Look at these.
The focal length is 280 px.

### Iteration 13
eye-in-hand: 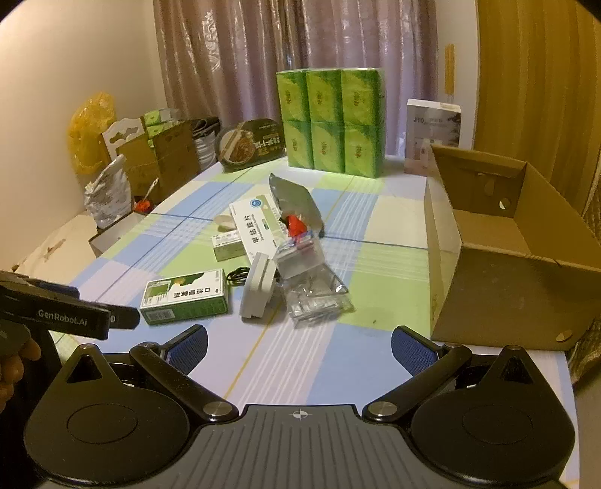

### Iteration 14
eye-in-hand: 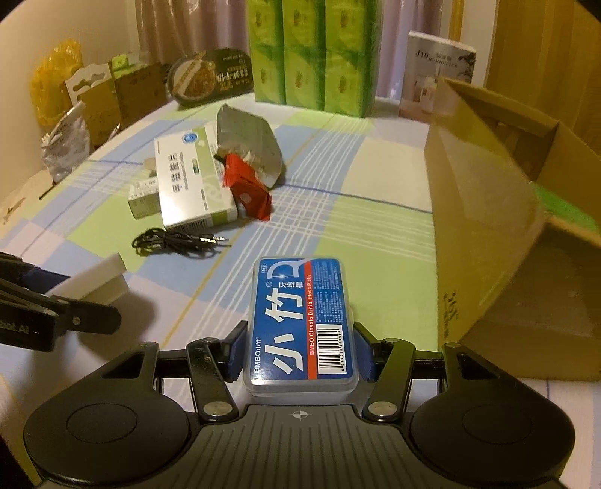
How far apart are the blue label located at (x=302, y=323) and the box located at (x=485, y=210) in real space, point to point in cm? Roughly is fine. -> 12 cm or so.
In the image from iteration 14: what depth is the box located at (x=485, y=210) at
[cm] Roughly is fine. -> The camera is 14 cm from the box located at (x=485, y=210).
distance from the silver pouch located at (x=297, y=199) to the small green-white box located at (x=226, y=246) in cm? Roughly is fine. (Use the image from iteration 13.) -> Looks like 14 cm.
